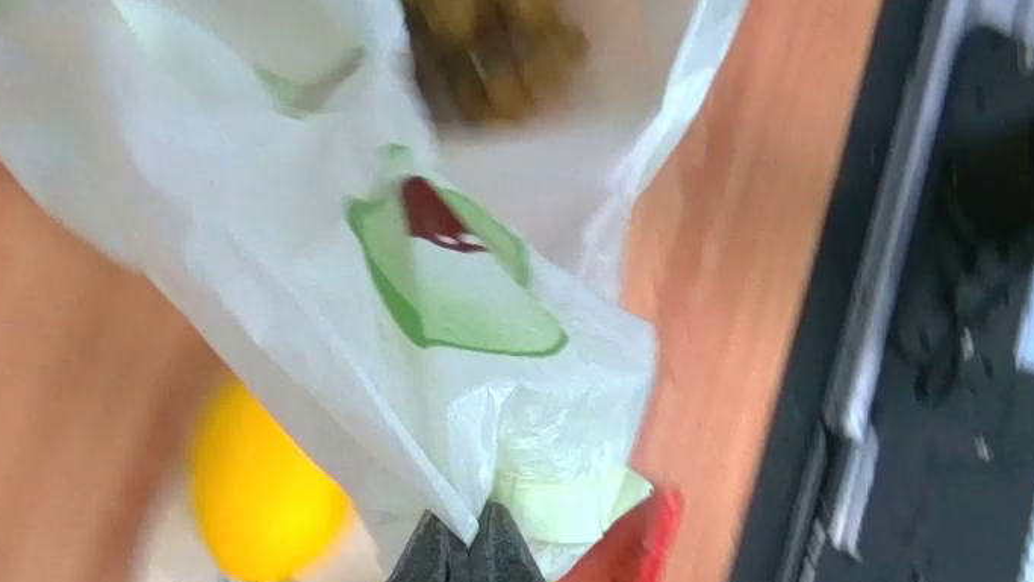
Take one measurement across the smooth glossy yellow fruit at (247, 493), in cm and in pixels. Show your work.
Physical size ~ 6.4 cm
Edges: (194, 438), (311, 561)
Size in the image = sqrt((311 - 194)**2 + (561 - 438)**2) = 170 px
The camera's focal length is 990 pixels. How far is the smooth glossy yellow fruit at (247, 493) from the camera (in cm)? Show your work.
Distance from the camera = focal length * physical size / size in the image = 990 * 6.4 / 170 = 37.3 cm
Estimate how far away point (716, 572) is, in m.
0.466
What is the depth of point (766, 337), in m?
0.489
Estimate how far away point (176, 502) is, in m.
0.408
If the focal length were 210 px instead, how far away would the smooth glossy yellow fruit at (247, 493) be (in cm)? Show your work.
Distance from the camera = focal length * physical size / size in the image = 210 * 6.4 / 170 = 7.9 cm
